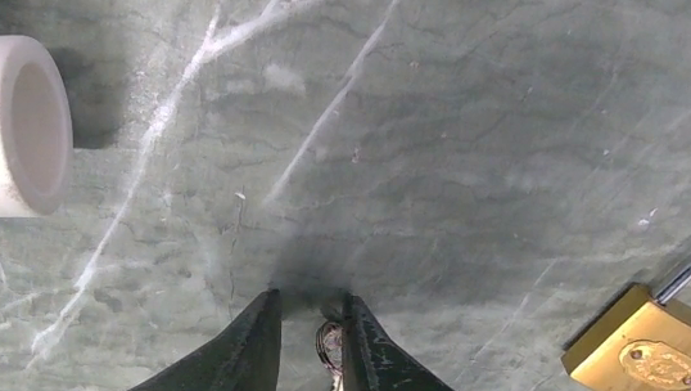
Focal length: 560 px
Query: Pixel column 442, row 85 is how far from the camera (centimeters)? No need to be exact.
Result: 12 cm.
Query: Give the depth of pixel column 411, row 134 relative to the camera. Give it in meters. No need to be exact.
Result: 0.13 m.
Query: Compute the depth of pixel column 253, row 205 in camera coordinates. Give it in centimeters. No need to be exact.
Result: 13 cm.
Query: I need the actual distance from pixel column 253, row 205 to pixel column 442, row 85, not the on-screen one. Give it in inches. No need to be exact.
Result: 2 in.
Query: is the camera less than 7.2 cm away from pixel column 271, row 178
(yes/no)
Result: No.
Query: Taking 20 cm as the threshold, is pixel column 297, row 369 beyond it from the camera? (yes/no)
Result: No.
